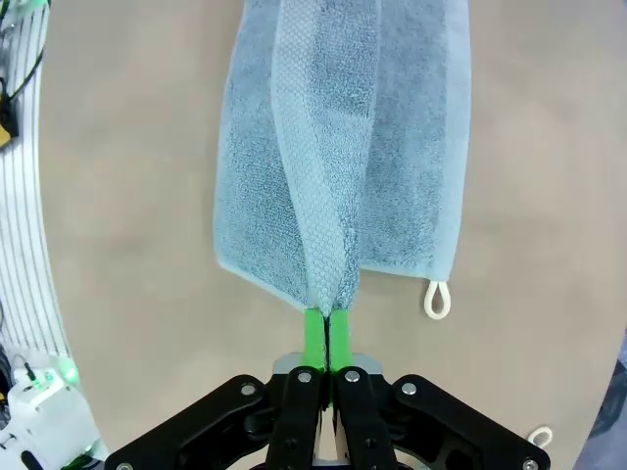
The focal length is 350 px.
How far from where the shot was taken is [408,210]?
0.255 m

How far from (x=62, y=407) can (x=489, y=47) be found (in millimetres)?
730

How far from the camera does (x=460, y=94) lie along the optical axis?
23.4cm

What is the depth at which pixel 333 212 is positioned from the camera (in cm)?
14.5

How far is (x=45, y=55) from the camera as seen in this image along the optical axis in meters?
0.246

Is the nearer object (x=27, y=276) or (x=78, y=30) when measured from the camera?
(x=78, y=30)

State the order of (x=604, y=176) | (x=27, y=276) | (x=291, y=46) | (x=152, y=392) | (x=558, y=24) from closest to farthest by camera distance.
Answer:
(x=291, y=46) < (x=558, y=24) < (x=604, y=176) < (x=152, y=392) < (x=27, y=276)

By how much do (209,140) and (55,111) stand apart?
0.573ft

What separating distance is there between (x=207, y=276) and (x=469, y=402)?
26.2 cm

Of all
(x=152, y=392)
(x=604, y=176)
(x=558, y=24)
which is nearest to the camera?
(x=558, y=24)

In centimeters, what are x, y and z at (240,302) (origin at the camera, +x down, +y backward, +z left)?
(4.9, -28.0, 6.0)

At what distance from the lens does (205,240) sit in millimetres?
272

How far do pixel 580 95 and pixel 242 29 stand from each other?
0.938ft

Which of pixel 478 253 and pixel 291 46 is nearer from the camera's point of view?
pixel 291 46

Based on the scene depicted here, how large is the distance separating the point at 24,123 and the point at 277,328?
518mm

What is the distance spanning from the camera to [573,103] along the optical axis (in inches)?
8.92

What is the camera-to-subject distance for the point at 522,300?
26.3cm

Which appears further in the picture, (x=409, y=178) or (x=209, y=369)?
(x=209, y=369)

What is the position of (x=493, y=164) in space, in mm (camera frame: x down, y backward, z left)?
(-59, -244, -137)

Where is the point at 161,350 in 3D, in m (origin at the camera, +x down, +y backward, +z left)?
(0.100, -0.296, 0.142)

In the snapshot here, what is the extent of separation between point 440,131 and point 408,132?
2.5 centimetres

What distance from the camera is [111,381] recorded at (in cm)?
31.1

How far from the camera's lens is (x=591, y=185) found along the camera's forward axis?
0.239 m
